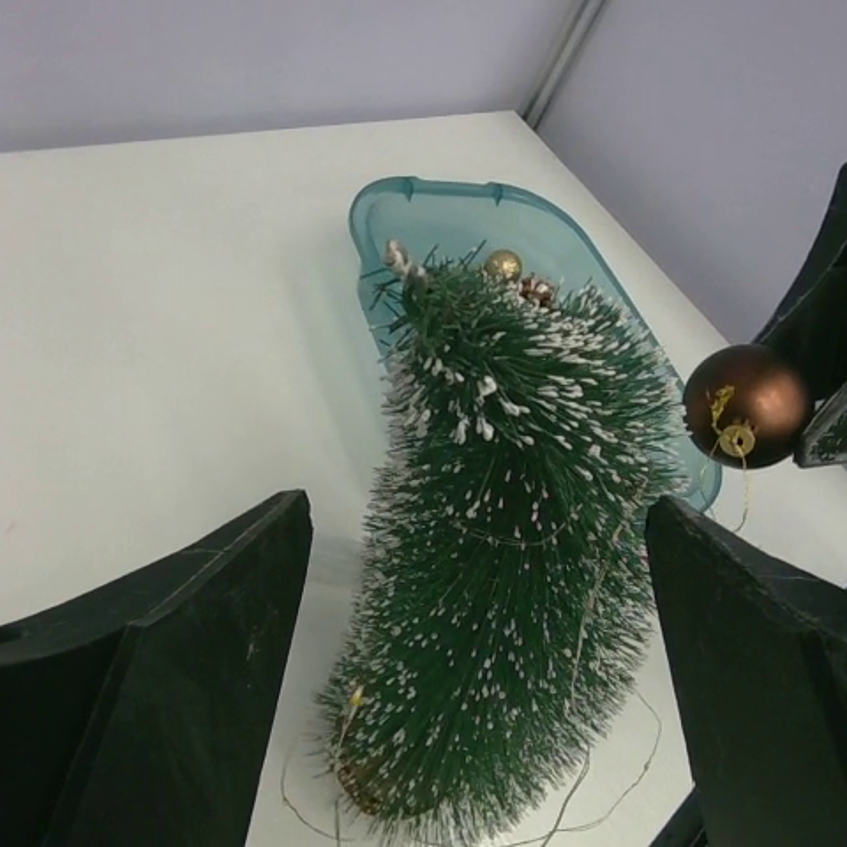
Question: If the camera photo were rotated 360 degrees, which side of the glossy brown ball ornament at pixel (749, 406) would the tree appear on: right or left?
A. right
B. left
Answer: B

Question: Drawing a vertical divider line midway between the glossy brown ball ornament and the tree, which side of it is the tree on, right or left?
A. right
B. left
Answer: B

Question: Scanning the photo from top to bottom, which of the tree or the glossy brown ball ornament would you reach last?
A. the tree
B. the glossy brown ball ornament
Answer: A

